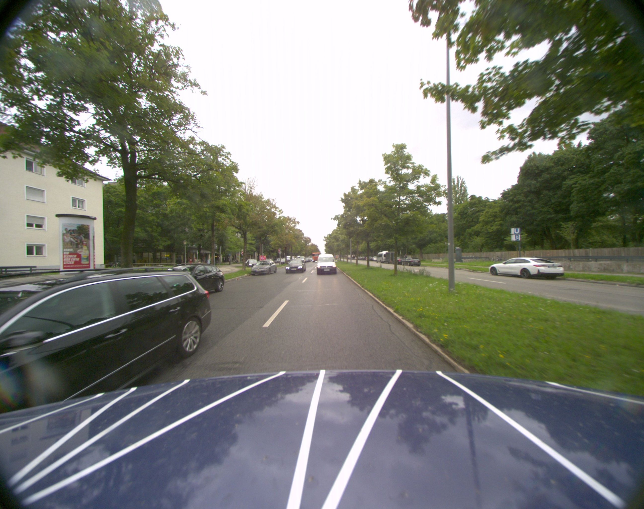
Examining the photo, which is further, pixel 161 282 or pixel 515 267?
pixel 515 267

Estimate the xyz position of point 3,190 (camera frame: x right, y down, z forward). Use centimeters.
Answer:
(-2974, -615, 2102)

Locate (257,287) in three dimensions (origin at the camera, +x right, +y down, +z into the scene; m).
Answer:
(-3.76, 1.76, 12.93)

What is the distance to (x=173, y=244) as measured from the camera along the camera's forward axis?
47642 millimetres

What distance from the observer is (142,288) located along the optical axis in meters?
3.16

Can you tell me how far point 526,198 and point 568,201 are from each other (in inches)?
193

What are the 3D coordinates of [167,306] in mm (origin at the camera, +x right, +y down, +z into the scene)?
(-2273, 715, 3302)

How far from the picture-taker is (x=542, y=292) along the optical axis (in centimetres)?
981

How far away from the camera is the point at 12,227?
2163 cm

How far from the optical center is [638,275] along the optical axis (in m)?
13.6

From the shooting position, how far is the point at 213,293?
11605 mm

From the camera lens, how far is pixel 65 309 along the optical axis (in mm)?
2157

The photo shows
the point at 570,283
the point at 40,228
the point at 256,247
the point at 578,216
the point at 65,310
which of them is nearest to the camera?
the point at 65,310

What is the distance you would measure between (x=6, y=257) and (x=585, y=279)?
152ft

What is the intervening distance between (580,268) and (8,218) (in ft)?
162

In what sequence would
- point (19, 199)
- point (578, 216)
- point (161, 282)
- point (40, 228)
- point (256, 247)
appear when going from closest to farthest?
point (161, 282) < point (19, 199) < point (40, 228) < point (578, 216) < point (256, 247)

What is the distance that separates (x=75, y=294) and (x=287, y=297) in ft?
23.8

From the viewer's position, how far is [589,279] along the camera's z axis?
13720mm

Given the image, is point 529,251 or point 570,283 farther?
point 529,251

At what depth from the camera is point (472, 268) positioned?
2489 centimetres

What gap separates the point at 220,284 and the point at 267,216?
1375 cm

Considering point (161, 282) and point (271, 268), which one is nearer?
point (161, 282)

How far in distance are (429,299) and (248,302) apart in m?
6.46
